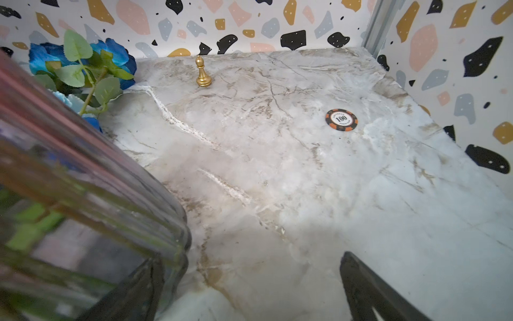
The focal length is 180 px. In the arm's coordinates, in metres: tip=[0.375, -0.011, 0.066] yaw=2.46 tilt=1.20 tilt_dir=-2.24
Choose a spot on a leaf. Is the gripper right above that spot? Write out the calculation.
Leaf: pixel (77, 48)
Spot straight below the gripper: (255, 281)
Gap right in the picture ≈ -0.247 m
Gap up in the picture ≈ 0.245 m
Picture right, in the arm's axes = (cos(yaw), sin(yaw)) = (cos(2.46), sin(2.46)) = (-0.777, 0.630)
Picture up, in the arm's axes = (-sin(yaw), cos(yaw)) = (-0.630, -0.777)
Move = gap right × picture right + gap up × picture up = -0.247 × (-0.777, 0.630) + 0.245 × (-0.630, -0.777) = (0.038, -0.346) m
Target = tip + move = (0.375, -0.011) + (0.038, -0.346) = (0.413, -0.357) m
Length of the move = √(0.038² + (-0.346)²) = 0.348 m
Lined up (within 0.02 m)? 0.348 ≥ 0.02, so no
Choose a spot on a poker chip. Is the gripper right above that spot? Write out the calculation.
Poker chip: pixel (341, 119)
Spot straight below the gripper: (255, 281)
Gap right in the picture ≈ 0.113 m
Gap up in the picture ≈ 0.167 m
Picture right, in the arm's axes = (cos(yaw), sin(yaw)) = (cos(2.46), sin(2.46)) = (-0.777, 0.630)
Picture up, in the arm's axes = (-sin(yaw), cos(yaw)) = (-0.630, -0.777)
Move = gap right × picture right + gap up × picture up = 0.113 × (-0.777, 0.630) + 0.167 × (-0.630, -0.777) = (-0.193, -0.059) m
Target = tip + move = (0.375, -0.011) + (-0.193, -0.059) = (0.182, -0.070) m
Length of the move = √((-0.193)² + (-0.059)²) = 0.202 m
Lined up (within 0.02 m)? 0.202 ≥ 0.02, so no
